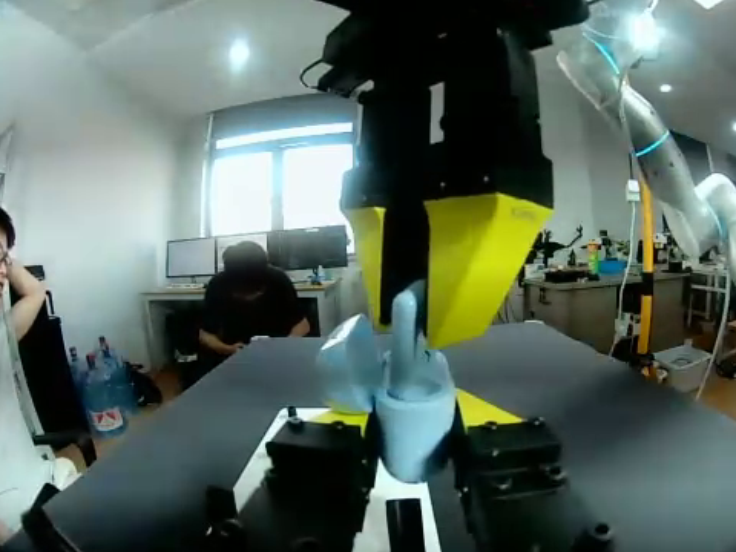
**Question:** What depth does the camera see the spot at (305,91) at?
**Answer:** Estimated at 2657 millimeters.

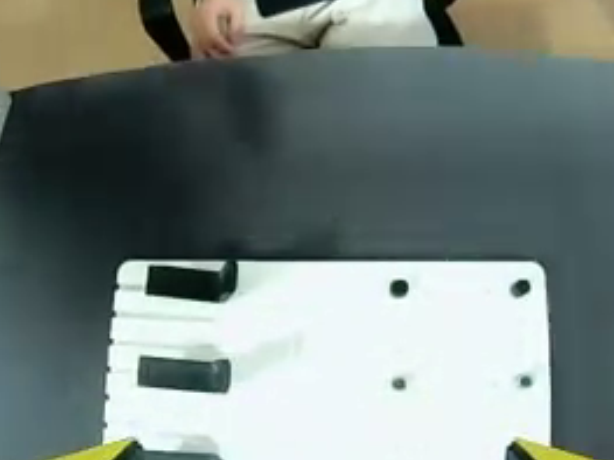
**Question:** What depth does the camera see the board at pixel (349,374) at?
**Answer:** Estimated at 298 millimeters.

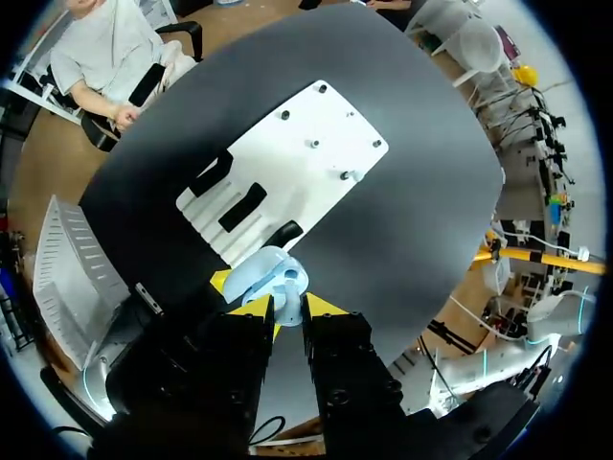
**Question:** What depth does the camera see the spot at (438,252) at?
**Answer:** Estimated at 314 millimeters.

